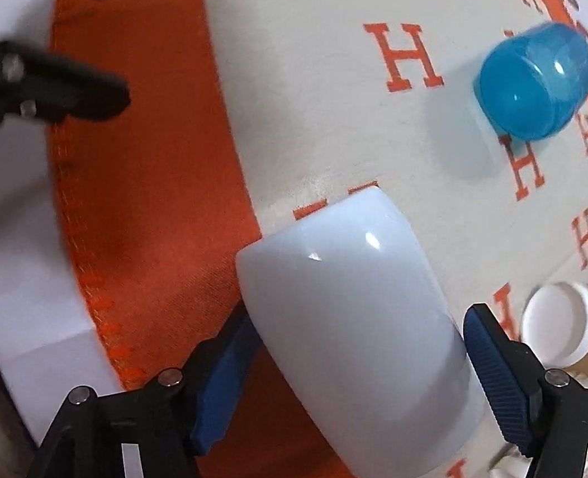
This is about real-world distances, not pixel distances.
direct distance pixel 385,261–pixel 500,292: 0.118 metres
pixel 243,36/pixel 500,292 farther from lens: Pixel 500,292
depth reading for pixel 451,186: 0.161 metres
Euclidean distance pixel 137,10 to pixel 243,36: 0.054 metres
